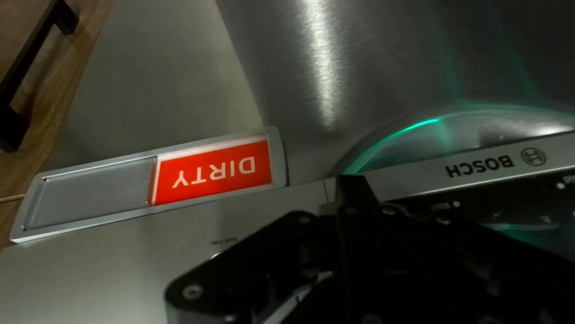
Operator: Longest visible extent of the red-panelled sign?
A: 0.017 metres B: 0.172 metres C: 0.079 metres D: 0.036 metres
Robot: C: 0.079 metres
Operator: Can you tell how far the red-panelled sign is from the camera?
A: 0.074 metres B: 0.214 metres C: 0.364 metres D: 0.126 metres
Robot: B: 0.214 metres
